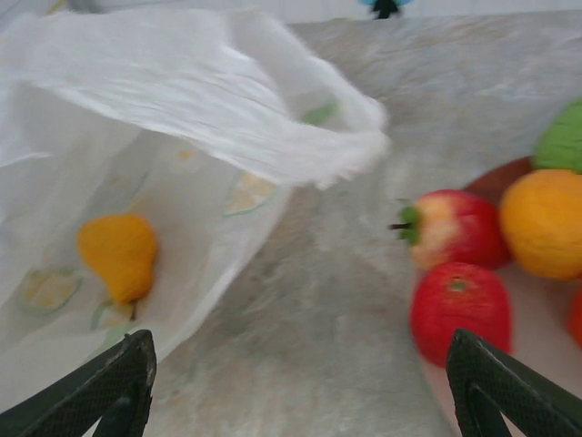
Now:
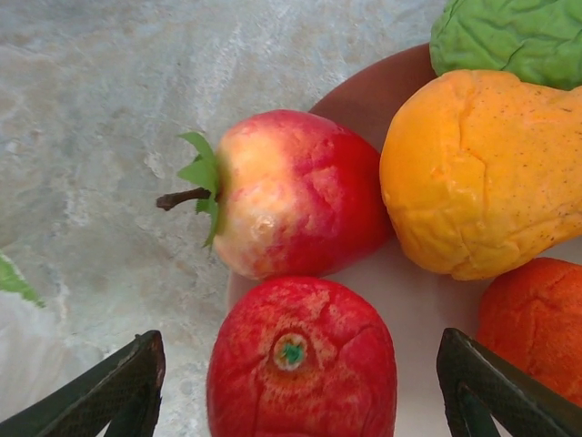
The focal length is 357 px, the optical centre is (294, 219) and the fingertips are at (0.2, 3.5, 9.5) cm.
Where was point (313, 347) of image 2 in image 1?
[468, 283]
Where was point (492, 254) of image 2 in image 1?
[563, 255]
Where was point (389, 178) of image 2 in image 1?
[504, 221]
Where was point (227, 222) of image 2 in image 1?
[420, 238]
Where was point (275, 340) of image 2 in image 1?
[449, 280]
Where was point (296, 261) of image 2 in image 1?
[456, 256]
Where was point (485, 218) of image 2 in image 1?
[556, 235]
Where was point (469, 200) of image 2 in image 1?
[547, 226]
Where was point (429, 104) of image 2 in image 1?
[525, 183]
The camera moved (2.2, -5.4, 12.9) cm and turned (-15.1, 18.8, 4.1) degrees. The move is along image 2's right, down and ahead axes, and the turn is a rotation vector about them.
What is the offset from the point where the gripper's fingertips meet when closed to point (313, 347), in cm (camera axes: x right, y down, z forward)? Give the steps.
In image 1: (468, 283)
Lens distortion: small
Corrected for the turn = (468, 283) rotated by (15.1, -18.8, -4.1) degrees = (338, 179)
Disparity in y = 179 − 347 = -168 px
Pixels from centre = 179 − 219 = -40 px
Depth = (focal length × move down − pixels from centre × move ahead) ÷ disparity = (357 × (-5.4) − (-40) × 12.9) ÷ (-168) = (-1927.8 − (-516)) ÷ (-168) = -1411.8 ÷ (-168) = 8.4 cm
Right of the camera = (x − centre x) × depth ÷ focal length = (313 − 294) × 8.4 ÷ 357 = 0.4 cm
Down from the camera = (y − centre y) × depth ÷ focal length = (347 − 219) × 8.4 ÷ 357 = 3.0 cm
From the fingertips = (right, down, depth) − fingertips = (0.4, 3.0, 8.4) − (0.2, 3.5, 9.5) = (0.2, -0.5, -1.1) cm
Between the fingers? yes
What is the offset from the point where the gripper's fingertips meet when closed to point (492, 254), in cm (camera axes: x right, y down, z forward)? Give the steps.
In image 1: (563, 255)
Lens distortion: small
Corrected for the turn = (563, 255) rotated by (15.1, -18.8, -4.1) degrees = (412, 149)
Disparity in y = 149 − 254 = -105 px
Pixels from centre = 149 − 219 = -70 px
Depth = (focal length × move down − pixels from centre × move ahead) ÷ disparity = (357 × (-5.4) − (-70) × 12.9) ÷ (-105) = (-1927.8 − (-903)) ÷ (-105) = -1024.8 ÷ (-105) = 9.8 cm
Right of the camera = (x − centre x) × depth ÷ focal length = (492 − 294) × 9.8 ÷ 357 = 5.4 cm
Down from the camera = (y − centre y) × depth ÷ focal length = (254 − 219) × 9.8 ÷ 357 = 1.0 cm
From the fingertips = (right, down, depth) − fingertips = (5.4, 1.0, 9.8) − (0.2, 3.5, 9.5) = (5.2, -2.5, 0.3) cm
Between the fingers? no
